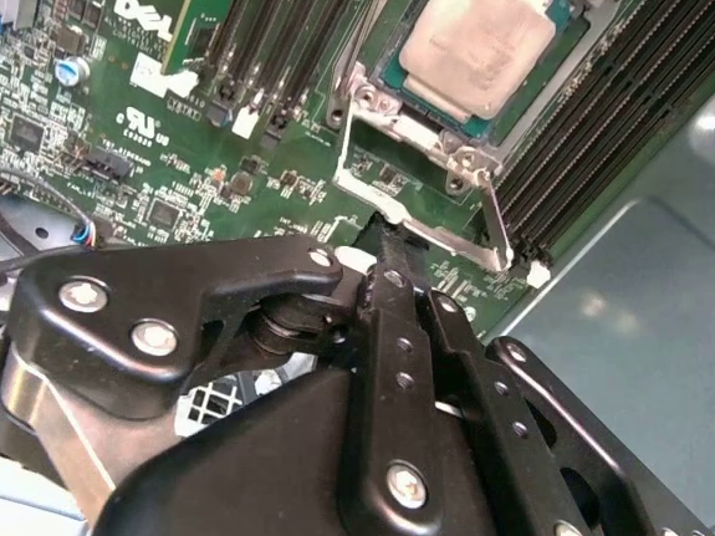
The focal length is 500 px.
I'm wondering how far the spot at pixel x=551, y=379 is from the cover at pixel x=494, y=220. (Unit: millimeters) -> 95 millimetres
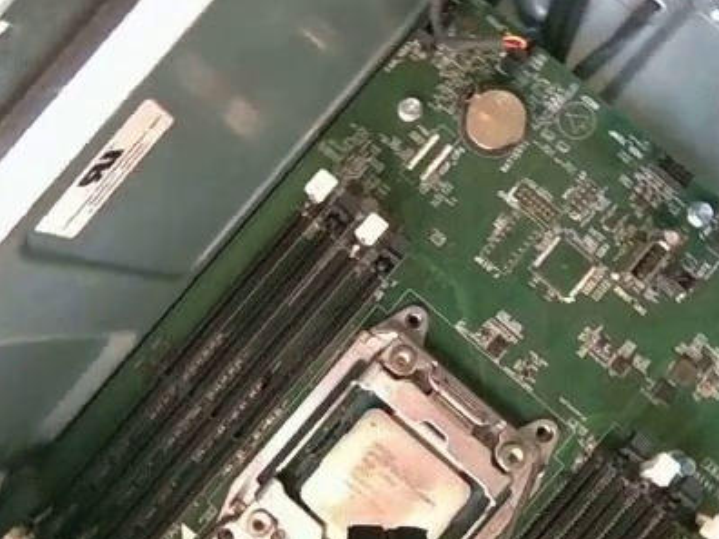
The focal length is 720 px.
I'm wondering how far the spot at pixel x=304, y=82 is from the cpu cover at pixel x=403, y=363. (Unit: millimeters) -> 93 millimetres
